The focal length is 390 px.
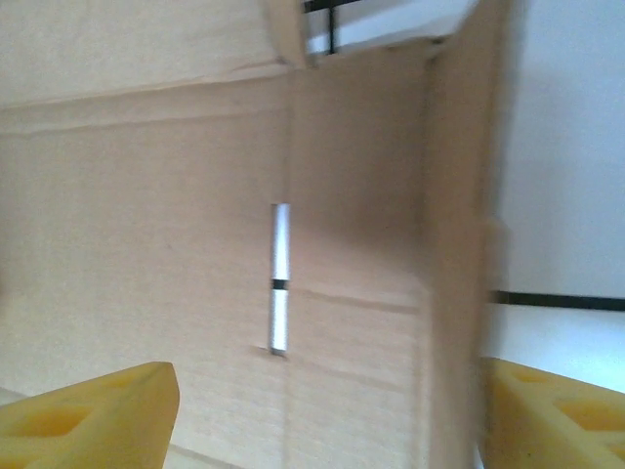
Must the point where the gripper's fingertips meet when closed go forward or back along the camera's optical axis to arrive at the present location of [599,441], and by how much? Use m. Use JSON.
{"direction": "back", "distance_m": 0.036}

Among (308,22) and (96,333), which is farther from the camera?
(96,333)

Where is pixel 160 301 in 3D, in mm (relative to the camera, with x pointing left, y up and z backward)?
(67, -28, -170)

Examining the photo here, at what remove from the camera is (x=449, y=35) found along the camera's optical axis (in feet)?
0.39

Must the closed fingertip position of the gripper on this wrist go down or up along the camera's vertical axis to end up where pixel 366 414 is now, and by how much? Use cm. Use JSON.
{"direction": "down", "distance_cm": 2.8}

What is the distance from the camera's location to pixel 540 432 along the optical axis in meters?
0.07

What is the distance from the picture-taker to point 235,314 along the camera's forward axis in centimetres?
15.5

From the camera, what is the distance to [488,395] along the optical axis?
8.4cm

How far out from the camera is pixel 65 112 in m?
0.19

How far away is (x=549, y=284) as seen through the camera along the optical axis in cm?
11.2

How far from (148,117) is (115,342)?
0.347 feet

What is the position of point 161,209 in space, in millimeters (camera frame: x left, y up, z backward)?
(65, 13, -167)

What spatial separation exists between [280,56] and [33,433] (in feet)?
0.43

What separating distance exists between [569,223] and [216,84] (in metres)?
0.13

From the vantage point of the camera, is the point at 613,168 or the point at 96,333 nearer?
the point at 613,168

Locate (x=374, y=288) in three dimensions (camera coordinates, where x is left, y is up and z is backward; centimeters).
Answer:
(-2.1, -1.7, -13.3)

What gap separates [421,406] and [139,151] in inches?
6.04

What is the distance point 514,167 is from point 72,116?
0.19 meters

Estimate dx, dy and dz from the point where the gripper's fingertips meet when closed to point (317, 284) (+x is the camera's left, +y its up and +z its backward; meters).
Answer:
(0.000, 0.018, -0.048)

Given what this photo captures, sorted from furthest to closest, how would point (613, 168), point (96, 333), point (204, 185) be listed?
point (96, 333), point (204, 185), point (613, 168)

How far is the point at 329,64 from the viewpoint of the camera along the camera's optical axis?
13.4 cm

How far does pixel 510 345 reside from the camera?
4.63 inches

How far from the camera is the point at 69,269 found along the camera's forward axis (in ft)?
0.63

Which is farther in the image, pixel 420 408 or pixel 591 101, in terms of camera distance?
pixel 420 408

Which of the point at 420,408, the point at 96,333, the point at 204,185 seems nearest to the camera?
the point at 420,408

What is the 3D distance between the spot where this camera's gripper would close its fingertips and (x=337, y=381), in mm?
51
